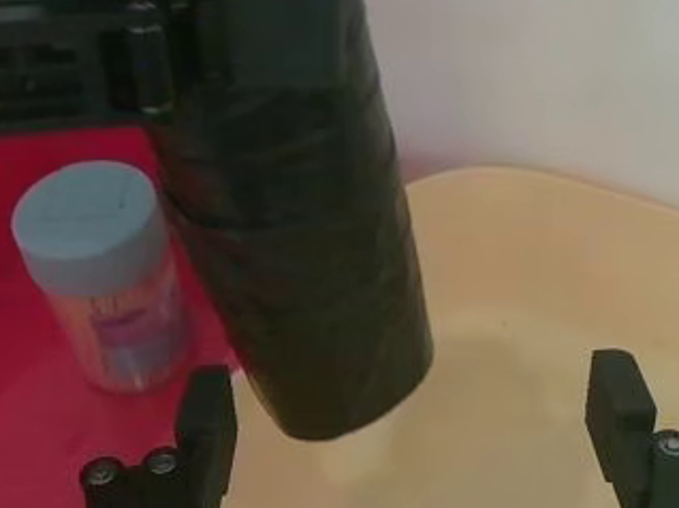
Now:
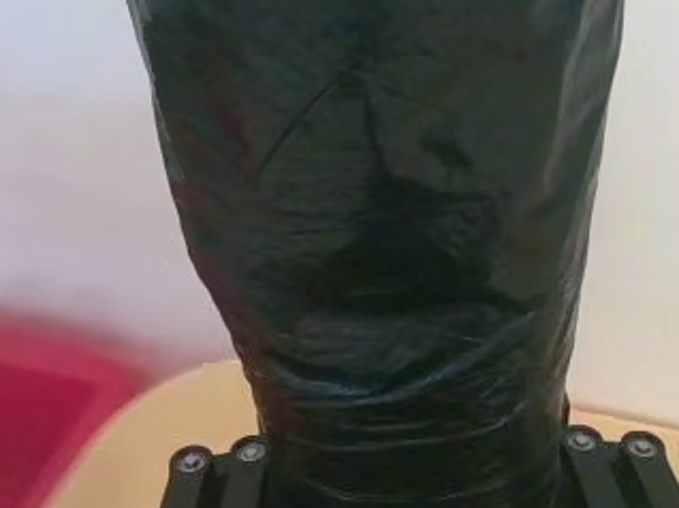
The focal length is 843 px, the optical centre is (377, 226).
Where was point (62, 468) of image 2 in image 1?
hidden
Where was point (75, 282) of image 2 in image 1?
hidden
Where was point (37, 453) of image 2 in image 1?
hidden
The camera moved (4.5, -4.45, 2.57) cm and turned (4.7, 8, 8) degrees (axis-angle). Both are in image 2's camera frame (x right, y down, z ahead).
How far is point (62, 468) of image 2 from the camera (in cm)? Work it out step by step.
Same point in image 1: hidden, so can't triangulate
Depth ≈ 25.7 cm
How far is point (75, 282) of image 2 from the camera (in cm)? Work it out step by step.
Same point in image 1: hidden, so can't triangulate
Depth ≈ 31.1 cm
